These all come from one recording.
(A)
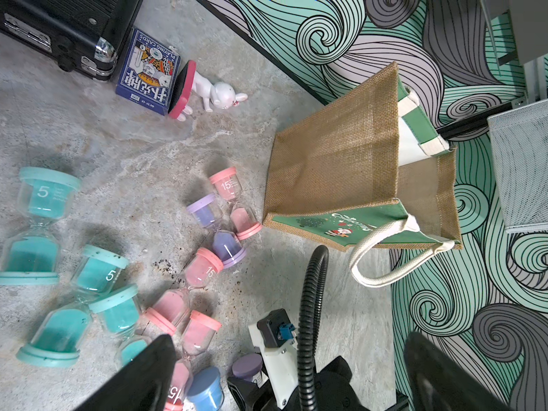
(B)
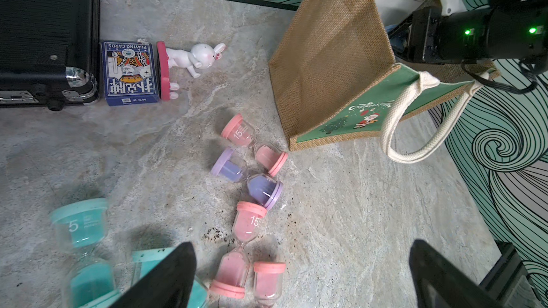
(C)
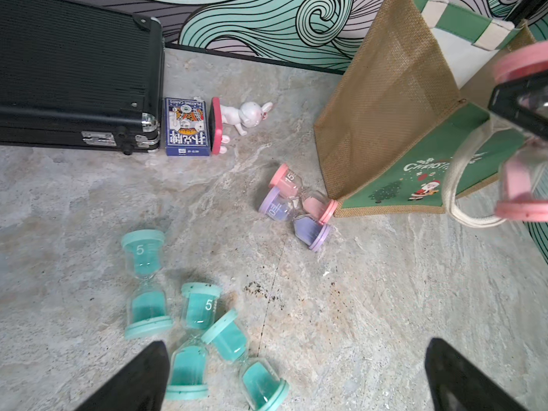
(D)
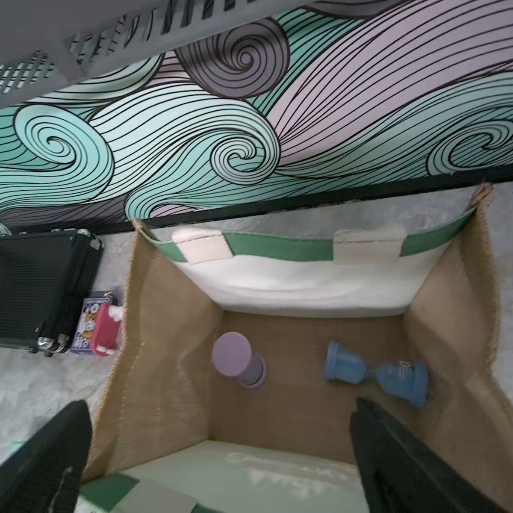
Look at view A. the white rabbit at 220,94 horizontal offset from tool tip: Left 0.105m
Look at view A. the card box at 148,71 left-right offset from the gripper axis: Left 0.187m
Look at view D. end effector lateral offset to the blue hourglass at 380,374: Right 0.182m
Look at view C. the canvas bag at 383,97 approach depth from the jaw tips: 0.280m
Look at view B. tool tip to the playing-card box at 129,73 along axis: 0.239m
